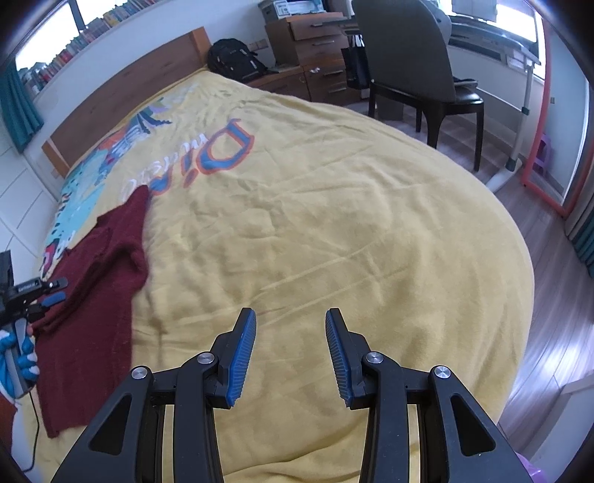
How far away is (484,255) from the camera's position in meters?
0.17

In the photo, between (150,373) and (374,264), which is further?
(374,264)

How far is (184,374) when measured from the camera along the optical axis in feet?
0.21

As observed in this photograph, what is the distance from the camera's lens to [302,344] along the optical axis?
0.606 ft

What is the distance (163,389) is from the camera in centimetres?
6.0

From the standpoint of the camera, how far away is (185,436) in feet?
0.13

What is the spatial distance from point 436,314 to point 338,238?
122 millimetres

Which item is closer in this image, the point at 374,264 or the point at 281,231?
the point at 374,264

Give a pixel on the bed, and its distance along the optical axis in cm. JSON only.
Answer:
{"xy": [334, 223], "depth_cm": 24.1}

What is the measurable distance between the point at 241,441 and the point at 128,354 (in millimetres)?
162

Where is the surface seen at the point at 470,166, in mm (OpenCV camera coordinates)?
(967, -472, 896)

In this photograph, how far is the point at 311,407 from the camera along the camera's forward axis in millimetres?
155

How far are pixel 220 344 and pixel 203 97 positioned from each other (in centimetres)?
126.2

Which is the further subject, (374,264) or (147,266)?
(147,266)

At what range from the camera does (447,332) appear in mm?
148

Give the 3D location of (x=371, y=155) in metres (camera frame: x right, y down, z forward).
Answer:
(0.116, -0.143, 0.301)

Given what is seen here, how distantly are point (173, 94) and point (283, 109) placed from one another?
1.08 meters

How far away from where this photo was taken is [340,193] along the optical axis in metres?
0.26
